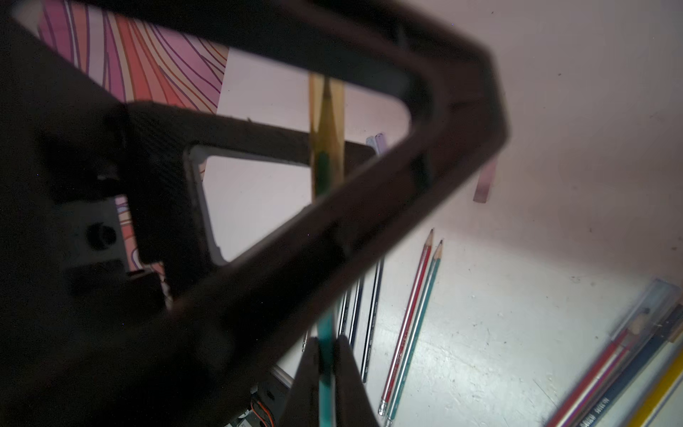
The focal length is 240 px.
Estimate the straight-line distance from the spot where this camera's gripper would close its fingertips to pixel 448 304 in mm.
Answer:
172

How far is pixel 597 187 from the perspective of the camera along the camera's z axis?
180 mm

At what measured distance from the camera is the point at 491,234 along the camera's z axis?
212 millimetres

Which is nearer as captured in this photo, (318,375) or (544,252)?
(318,375)

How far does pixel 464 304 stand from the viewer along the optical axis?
0.711 ft

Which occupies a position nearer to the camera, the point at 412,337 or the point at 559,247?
the point at 559,247

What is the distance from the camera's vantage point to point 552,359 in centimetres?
18.2

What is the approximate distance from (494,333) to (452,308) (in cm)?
3.5

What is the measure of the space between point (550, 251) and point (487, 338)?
3.29 inches

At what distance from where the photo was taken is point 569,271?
0.599ft

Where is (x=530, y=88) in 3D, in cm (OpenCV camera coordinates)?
(17.7, -10.2, 21.0)

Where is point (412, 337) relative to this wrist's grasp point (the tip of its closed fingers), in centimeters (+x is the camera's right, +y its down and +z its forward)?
(8.1, 6.3, 14.1)

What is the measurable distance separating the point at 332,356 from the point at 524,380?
20.2cm

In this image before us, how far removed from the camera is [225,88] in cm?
47.7

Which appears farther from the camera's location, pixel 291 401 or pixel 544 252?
pixel 544 252

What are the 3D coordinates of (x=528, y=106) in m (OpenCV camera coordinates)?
(0.174, -0.087, 0.209)

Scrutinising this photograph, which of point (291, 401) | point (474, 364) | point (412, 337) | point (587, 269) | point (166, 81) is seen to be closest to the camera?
point (291, 401)

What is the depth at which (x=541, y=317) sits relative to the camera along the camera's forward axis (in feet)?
0.616

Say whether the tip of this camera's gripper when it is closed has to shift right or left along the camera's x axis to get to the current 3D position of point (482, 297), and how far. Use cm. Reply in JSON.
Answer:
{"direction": "right", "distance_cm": 13.3}

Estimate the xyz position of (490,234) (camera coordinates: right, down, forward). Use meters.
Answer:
(0.143, 0.018, 0.213)

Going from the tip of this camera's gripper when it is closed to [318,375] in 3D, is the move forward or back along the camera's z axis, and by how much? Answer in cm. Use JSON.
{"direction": "back", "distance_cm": 2.2}

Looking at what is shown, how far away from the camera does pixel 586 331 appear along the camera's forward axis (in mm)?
174

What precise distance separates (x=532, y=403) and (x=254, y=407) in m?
0.314

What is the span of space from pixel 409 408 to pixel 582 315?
6.37 inches

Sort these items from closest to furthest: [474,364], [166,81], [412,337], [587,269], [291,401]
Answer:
[291,401] → [587,269] → [474,364] → [412,337] → [166,81]

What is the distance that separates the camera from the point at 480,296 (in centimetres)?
21.1
